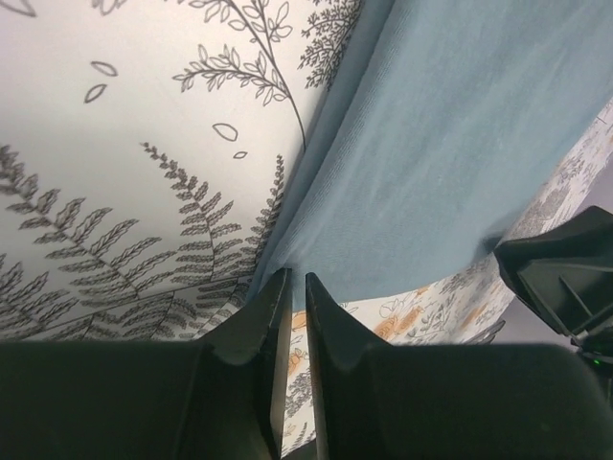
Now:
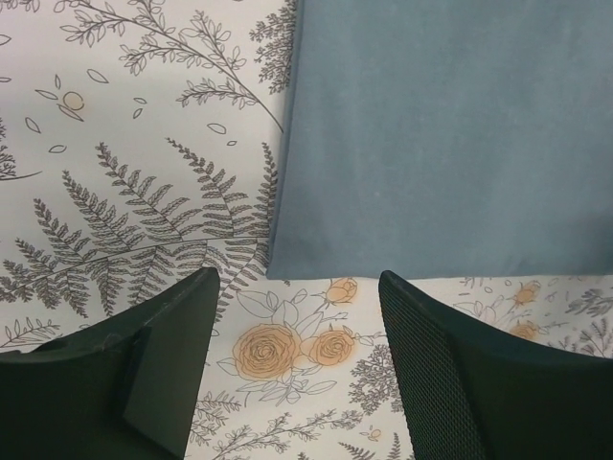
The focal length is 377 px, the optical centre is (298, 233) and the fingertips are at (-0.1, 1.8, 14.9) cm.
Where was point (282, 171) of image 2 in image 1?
[297, 193]
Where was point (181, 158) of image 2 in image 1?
[161, 177]
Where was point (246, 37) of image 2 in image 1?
out of view
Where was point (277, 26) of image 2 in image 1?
out of view
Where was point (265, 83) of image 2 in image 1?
[305, 71]
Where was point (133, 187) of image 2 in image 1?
[66, 228]
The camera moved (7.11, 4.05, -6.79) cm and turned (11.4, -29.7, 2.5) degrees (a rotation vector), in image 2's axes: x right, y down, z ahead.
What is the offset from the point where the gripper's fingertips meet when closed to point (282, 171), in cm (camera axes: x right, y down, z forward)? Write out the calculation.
Match in image 1: (297, 193)
Lens distortion: small
With the camera's turn undone = (297, 193) rotated by (-11.4, 29.7, -2.5) degrees = (512, 265)
Parallax in x = 512 - 282 = 230 px
Pixels from centre = 512 - 298 = 214 px
Depth = (focal length · move right - pixels from centre · move ahead) / parallax = (377 · 7.11 - 214 · (-6.79)) / 230 = (2680.47 - (-1453.06)) / 230 = 4133.53 / 230 = 18.0 cm
Right of the camera = (x - centre x) · depth / focal length = (282 - 298) · 18.0 / 377 = -0.8 cm
Down from the camera = (y - centre y) · depth / focal length = (171 - 233) · 18.0 / 377 = -3.0 cm
From the fingertips = (right, down, depth) - fingertips = (-0.8, -3.0, 18.0) - (-0.1, 1.8, 14.9) = (-0.7, -4.8, 3.1) cm
Would the fingertips close on that exact spot? no
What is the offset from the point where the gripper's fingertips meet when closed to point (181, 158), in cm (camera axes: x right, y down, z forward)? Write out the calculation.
Match in image 1: (161, 177)
Lens distortion: small
With the camera's turn undone = (161, 177) rotated by (-11.4, 29.7, -2.5) degrees = (363, 256)
Parallax in x = 363 - 181 = 182 px
Pixels from centre = 363 - 298 = 65 px
Depth = (focal length · move right - pixels from centre · move ahead) / parallax = (377 · 7.11 - 65 · (-6.79)) / 182 = (2680.47 - (-441.35)) / 182 = 3121.82 / 182 = 17.2 cm
Right of the camera = (x - centre x) · depth / focal length = (181 - 298) · 17.2 / 377 = -5.3 cm
Down from the camera = (y - centre y) · depth / focal length = (158 - 233) · 17.2 / 377 = -3.4 cm
From the fingertips = (right, down, depth) - fingertips = (-5.3, -3.4, 17.2) - (-0.1, 1.8, 14.9) = (-5.2, -5.2, 2.3) cm
Would the fingertips close on that exact spot? no
